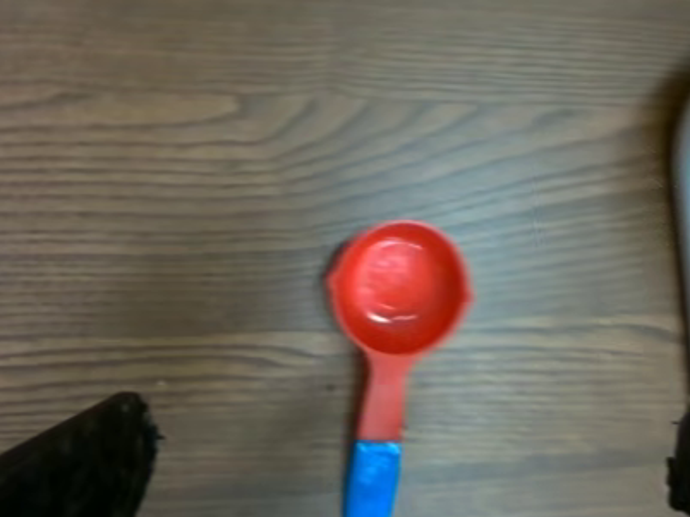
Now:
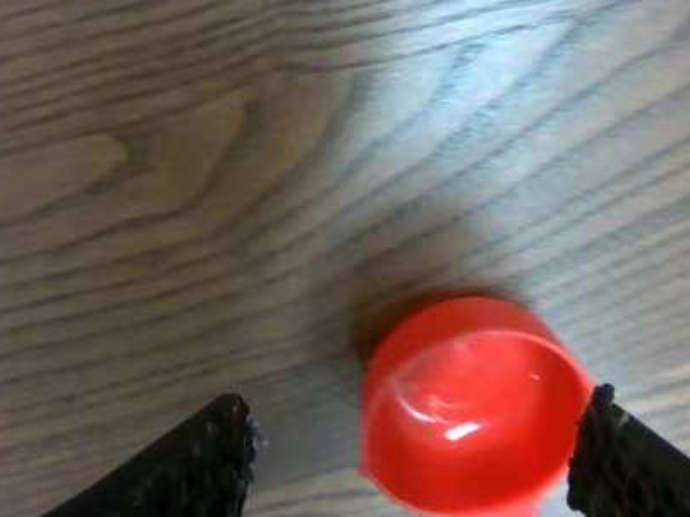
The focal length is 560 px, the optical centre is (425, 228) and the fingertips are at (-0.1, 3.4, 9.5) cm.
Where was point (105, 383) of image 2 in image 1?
[172, 231]
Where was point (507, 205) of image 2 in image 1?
[432, 188]
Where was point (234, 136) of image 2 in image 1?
[296, 114]
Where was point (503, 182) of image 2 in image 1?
[432, 175]
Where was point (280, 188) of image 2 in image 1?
[312, 146]
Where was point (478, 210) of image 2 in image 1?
[415, 186]
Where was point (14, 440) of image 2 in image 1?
[103, 251]
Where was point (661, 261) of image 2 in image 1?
[514, 244]
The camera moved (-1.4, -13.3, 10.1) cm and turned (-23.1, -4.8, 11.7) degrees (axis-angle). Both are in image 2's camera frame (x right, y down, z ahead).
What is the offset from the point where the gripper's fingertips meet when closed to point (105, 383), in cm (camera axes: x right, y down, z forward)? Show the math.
Match in image 1: (172, 231)
Lens distortion: small
Without the rotation = (172, 231) rotated by (23.1, 4.8, -11.7) degrees = (195, 49)
Disparity in y = 49 − 383 = -334 px
Pixels from centre = 49 − 228 = -179 px
Depth = (focal length × move down − pixels from centre × move ahead) / disparity = (560 × (-13.3) − (-179) × 10.1) / (-334) = (-7448 − (-1807.9)) / (-334) = -5640.1 / (-334) = 16.9 cm
Right of the camera = (x − centre x) × depth / focal length = (105 − 425) × 16.9 / 560 = -9.7 cm
Down from the camera = (y − centre y) × depth / focal length = (383 − 228) × 16.9 / 560 = 4.7 cm
Offset = (right, down, depth) − fingertips = (-9.7, 4.7, 16.9) − (-0.1, 3.4, 9.5) = (-9.6, 1.3, 7.4) cm
Between the fingers? no
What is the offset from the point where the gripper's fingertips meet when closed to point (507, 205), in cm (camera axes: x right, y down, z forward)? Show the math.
Match in image 1: (432, 188)
Lens distortion: small
Without the rotation = (432, 188) rotated by (23.1, 4.8, -11.7) degrees = (449, -65)
Disparity in y = -65 − 205 = -270 px
Pixels from centre = -65 − 228 = -293 px
Depth = (focal length × move down − pixels from centre × move ahead) / disparity = (560 × (-13.3) − (-293) × 10.1) / (-270) = (-7448 − (-2959.3)) / (-270) = -4488.7 / (-270) = 16.6 cm
Right of the camera = (x − centre x) × depth / focal length = (507 − 425) × 16.6 / 560 = 2.4 cm
Down from the camera = (y − centre y) × depth / focal length = (205 − 228) × 16.6 / 560 = -0.7 cm
Offset = (right, down, depth) − fingertips = (2.4, -0.7, 16.6) − (-0.1, 3.4, 9.5) = (2.5, -4.1, 7.1) cm
Between the fingers? no
